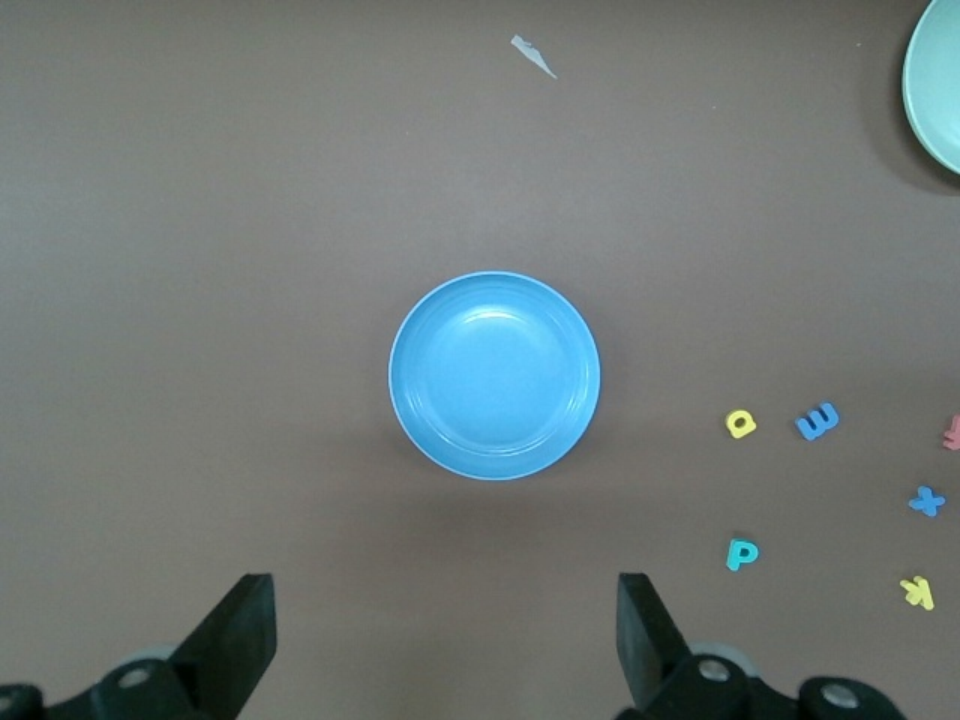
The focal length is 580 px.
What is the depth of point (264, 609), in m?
0.146
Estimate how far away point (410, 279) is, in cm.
56.2
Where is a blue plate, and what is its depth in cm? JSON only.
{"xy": [495, 363], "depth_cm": 56.2}
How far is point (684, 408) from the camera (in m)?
0.565
